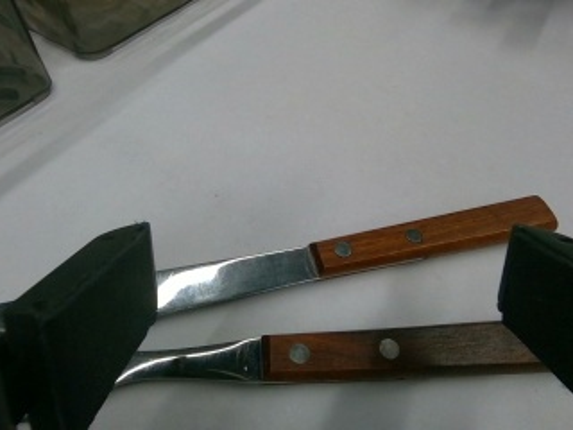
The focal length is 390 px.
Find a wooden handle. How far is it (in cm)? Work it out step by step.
Pixel: (477, 228)
Endpoints: (430, 219), (437, 252)
Size in the image = √((437 − 430)² + (252 − 219)²) = 34 px
Physical size ≈ 1.3 cm
Depth = focal length × physical size / size in the image = 390 × 1.3 / 34 = 14.9 cm
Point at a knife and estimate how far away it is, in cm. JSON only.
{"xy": [205, 283], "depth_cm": 12.8}
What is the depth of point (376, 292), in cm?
13.5
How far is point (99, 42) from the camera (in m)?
0.191
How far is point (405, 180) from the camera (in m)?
0.168
